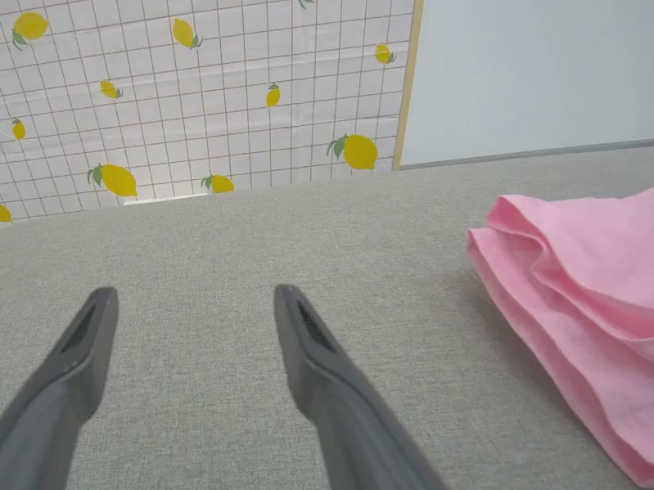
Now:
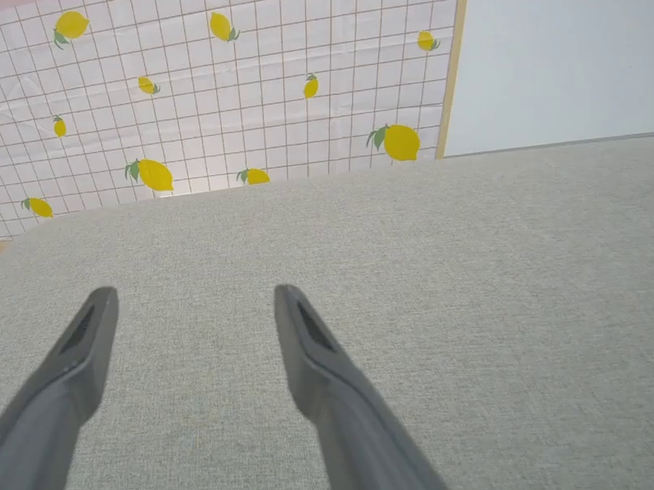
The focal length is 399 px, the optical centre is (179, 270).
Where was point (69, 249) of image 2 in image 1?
[22, 261]
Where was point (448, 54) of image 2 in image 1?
[404, 67]
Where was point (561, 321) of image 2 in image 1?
[503, 337]
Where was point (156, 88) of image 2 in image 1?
[119, 93]
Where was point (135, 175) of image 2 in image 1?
[98, 180]
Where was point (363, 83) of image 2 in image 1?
[323, 94]
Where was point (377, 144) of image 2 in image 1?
[337, 153]
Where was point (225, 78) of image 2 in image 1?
[188, 85]
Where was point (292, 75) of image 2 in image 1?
[255, 84]
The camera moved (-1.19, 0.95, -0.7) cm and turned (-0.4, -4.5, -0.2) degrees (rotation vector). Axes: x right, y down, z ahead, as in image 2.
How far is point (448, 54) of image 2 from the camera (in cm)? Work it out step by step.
Match in image 1: (404, 67)
Lens distortion: too large to triangulate
Estimated depth ≈ 81.5 cm
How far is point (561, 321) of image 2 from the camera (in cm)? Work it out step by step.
Match in image 1: (503, 337)
Lens distortion: too large to triangulate
Estimated depth ≈ 23.4 cm
